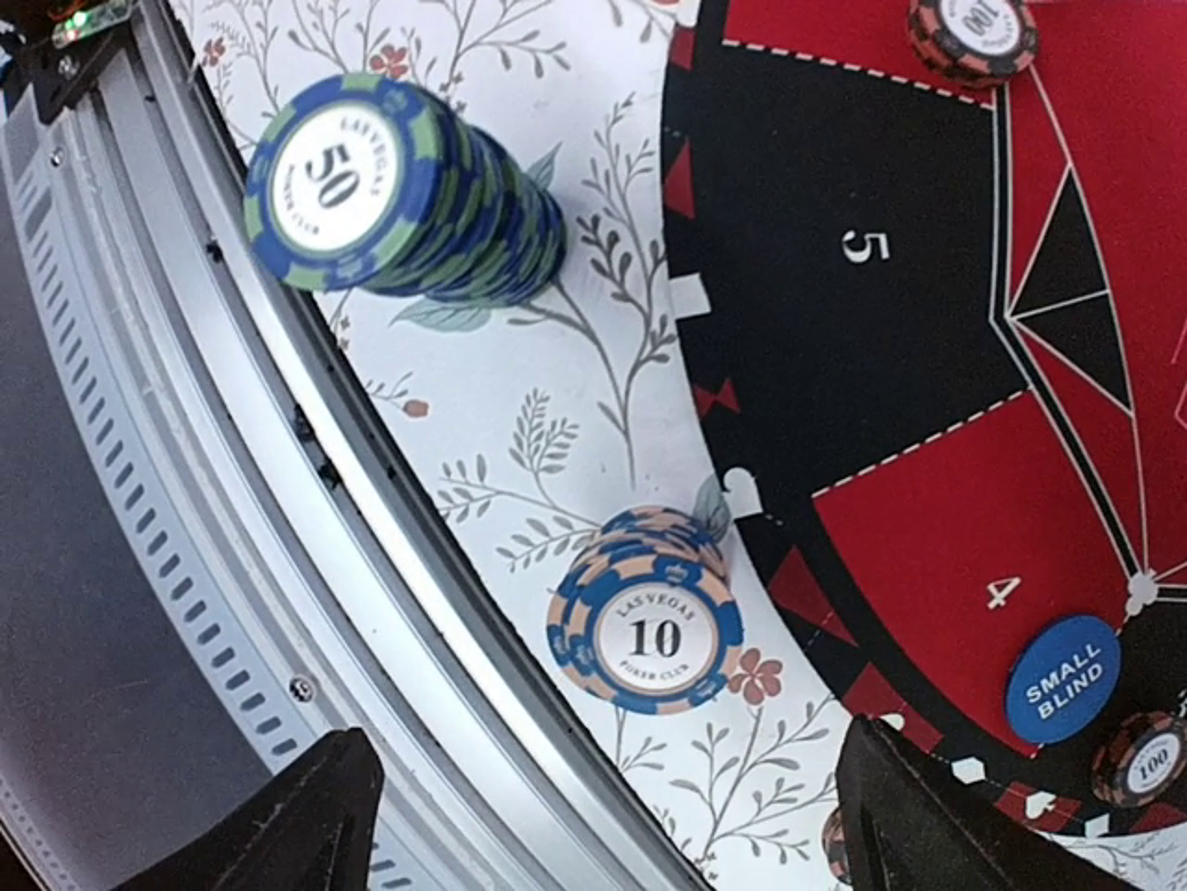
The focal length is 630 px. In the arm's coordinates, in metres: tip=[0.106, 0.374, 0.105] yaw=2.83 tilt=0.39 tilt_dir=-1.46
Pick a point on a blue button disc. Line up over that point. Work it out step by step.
Blue button disc: pixel (1065, 676)
Spot straight below the gripper: (636, 655)
Error right in the picture ≈ 0.141 m
Error up in the picture ≈ -0.037 m
Picture right, in the arm's axes = (cos(yaw), sin(yaw)) = (cos(2.83), sin(2.83)) = (-0.952, 0.307)
Picture up, in the arm's axes = (-sin(yaw), cos(yaw)) = (-0.307, -0.952)
Move = error right × picture right + error up × picture up = 0.141 × (-0.952, 0.307) + (-0.037) × (-0.307, -0.952) = (-0.123, 0.079) m
Target = tip + move = (0.106, 0.374) + (-0.123, 0.079) = (-0.017, 0.453) m
Distance to move = √((-0.123)² + 0.079²) = 0.146 m
Lined up already (within 0.02 m)? 0.146 ≥ 0.02, so no
